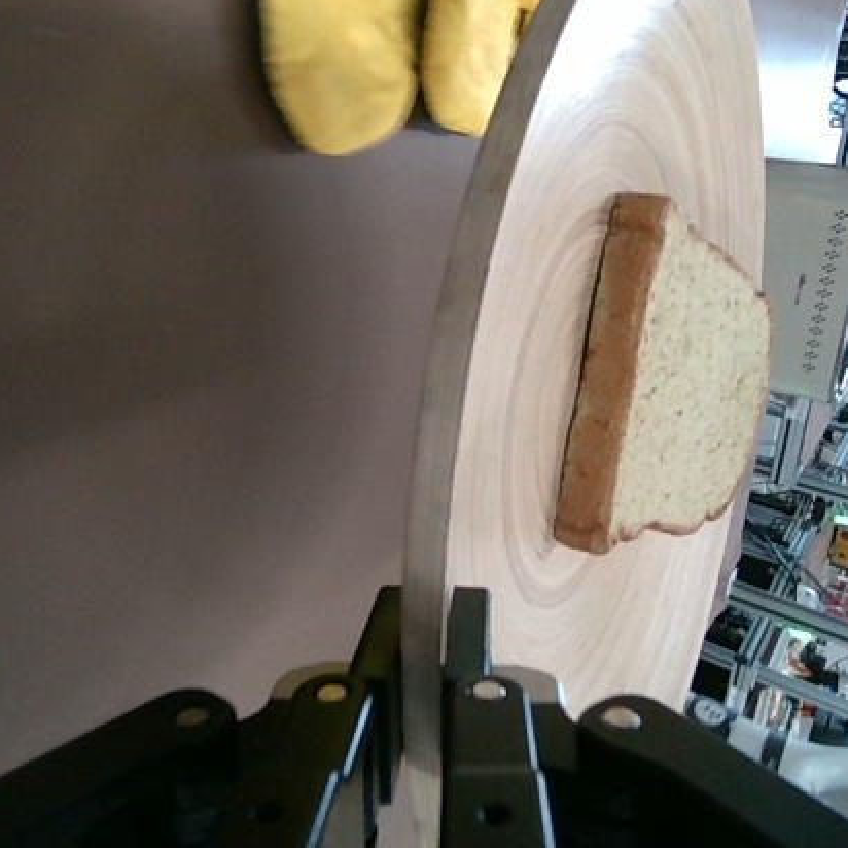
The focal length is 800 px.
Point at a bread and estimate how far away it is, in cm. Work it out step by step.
Position in the image: (672, 373)
Edges: (645, 532), (698, 234)
Size in the image = √((698 − 645)² + (532 − 234)²) = 303 px
True size ≈ 9.8 cm
Depth = focal length × true size / size in the image = 800 × 9.8 / 303 = 25.9 cm
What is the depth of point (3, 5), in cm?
22.8
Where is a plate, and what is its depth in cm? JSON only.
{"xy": [639, 128], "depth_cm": 23.6}
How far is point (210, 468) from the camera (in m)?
0.336
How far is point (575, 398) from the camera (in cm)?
23.9
